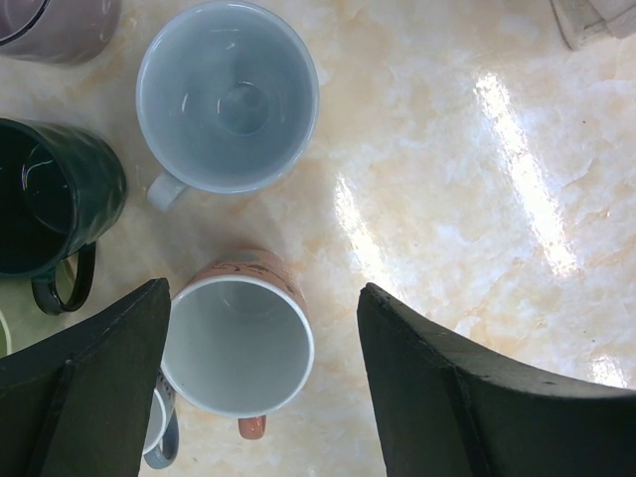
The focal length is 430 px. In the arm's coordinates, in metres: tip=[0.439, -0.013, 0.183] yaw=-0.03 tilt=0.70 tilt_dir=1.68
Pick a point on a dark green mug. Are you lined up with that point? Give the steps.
Dark green mug: at (25, 181)
Where the gripper would land, going straight down: (284, 225)
Error right in the image ≈ -0.185 m
Error up in the image ≈ 0.030 m
Image right, in the arm's axes = (cos(yaw), sin(yaw)) = (cos(-0.03), sin(-0.03)) = (1.000, -0.030)
Image up, in the arm's axes = (-sin(yaw), cos(yaw)) = (0.030, 1.000)
Move = error right × image right + error up × image up = -0.185 × (1.000, -0.030) + 0.030 × (0.030, 1.000) = (-0.184, 0.036) m
Goal = tip + move = (0.439, -0.013) + (-0.184, 0.036) = (0.255, 0.023) m
Distance to move = √((-0.184)² + 0.036²) = 0.187 m
Lined up (within 0.02 m)? 0.187 ≥ 0.02, so no
